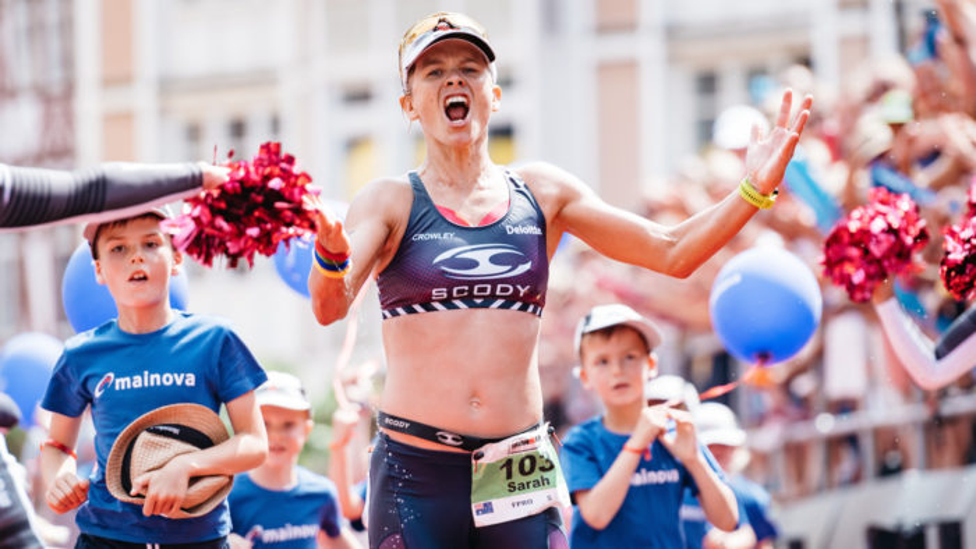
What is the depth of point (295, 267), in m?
12.57
